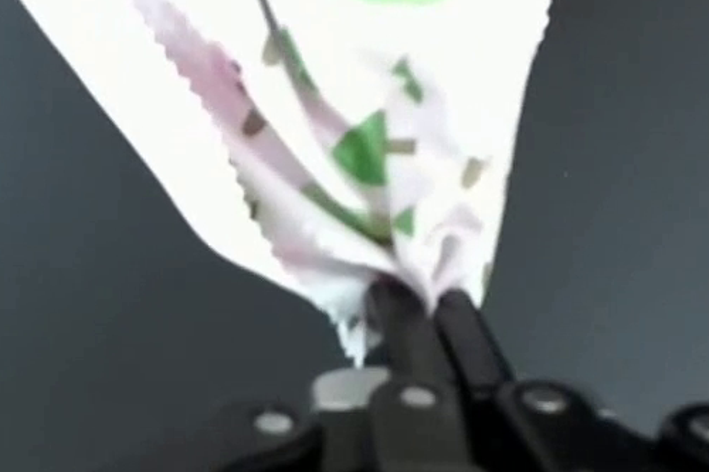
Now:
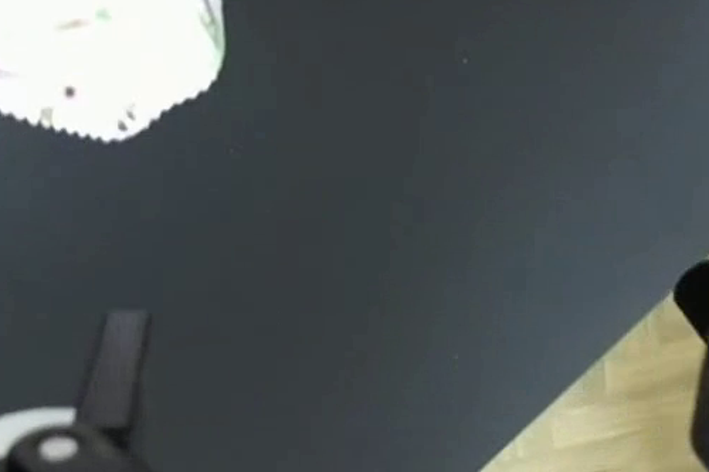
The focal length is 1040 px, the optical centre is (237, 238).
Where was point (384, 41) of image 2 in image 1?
hidden
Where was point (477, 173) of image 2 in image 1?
[577, 275]
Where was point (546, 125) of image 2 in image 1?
[643, 229]
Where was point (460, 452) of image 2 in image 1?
out of view
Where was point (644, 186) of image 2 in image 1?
out of view
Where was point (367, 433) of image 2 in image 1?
out of view
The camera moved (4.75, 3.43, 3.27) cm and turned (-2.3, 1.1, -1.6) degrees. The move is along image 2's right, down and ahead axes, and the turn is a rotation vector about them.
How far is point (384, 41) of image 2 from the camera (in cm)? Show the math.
Match in image 1: hidden, so can't triangulate
Depth: about 46.1 cm
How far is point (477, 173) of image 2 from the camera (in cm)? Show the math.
Match in image 1: (577, 275)
Lens distortion: small
Without the rotation = (577, 275) rotated by (2.3, -1.1, 1.6) degrees = (554, 242)
Disparity in x = 554 - 477 = 77 px
Pixels from centre = 554 - 237 = 317 px
Depth = (focal length * move right - pixels from centre * move ahead) / disparity = (1040 * 4.75 - 317 * 3.27) / 77 = (4940 - 1036.59) / 77 = 3903.41 / 77 = 50.7 cm
